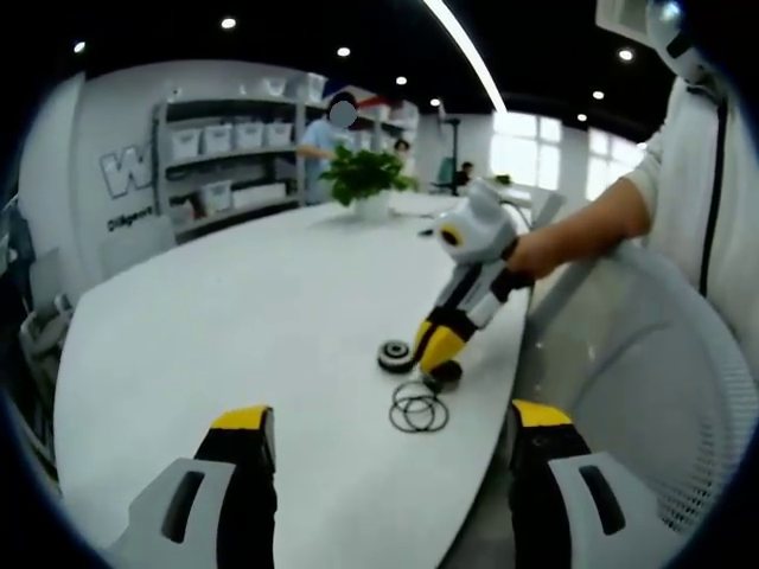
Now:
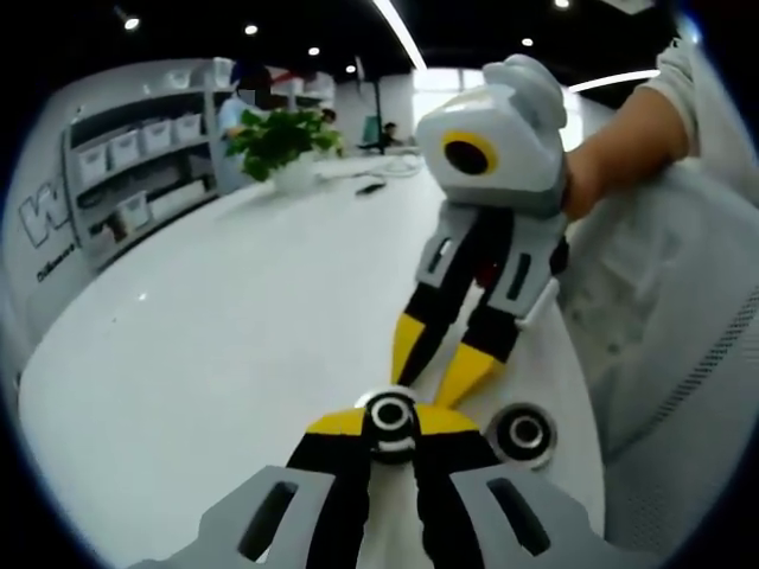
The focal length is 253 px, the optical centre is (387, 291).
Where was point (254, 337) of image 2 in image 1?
[334, 310]
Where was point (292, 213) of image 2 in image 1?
[367, 240]
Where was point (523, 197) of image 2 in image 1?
[476, 262]
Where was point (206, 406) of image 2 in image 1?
[299, 336]
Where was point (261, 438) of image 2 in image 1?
[329, 353]
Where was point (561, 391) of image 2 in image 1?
[494, 373]
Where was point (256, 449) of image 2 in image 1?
[325, 357]
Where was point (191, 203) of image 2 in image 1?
[272, 202]
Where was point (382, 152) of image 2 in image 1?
[454, 191]
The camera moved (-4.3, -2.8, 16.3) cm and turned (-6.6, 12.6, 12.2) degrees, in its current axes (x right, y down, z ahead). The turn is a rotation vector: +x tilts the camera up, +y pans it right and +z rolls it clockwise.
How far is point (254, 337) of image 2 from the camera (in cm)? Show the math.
Match in image 1: (334, 310)
Lens distortion: too large to triangulate
Depth by eye ≈ 19.9 cm
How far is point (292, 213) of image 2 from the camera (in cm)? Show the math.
Match in image 1: (367, 240)
Lens distortion: too large to triangulate
Depth by eye ≈ 50.9 cm
